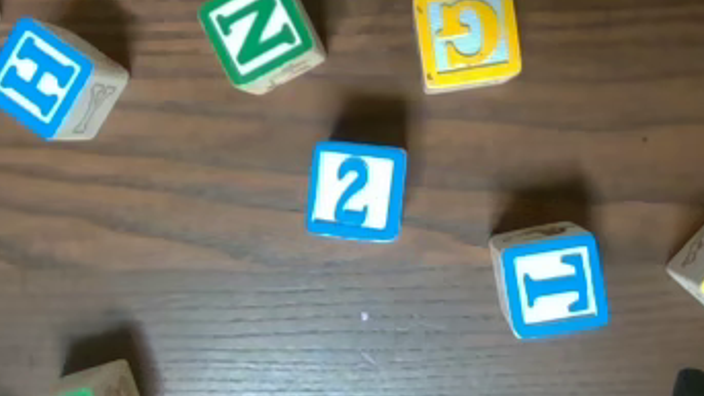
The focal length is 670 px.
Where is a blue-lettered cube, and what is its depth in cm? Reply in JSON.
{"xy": [54, 83], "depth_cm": 21.6}
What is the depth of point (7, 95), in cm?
21.8
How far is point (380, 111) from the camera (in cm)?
23.9
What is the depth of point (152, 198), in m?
0.249
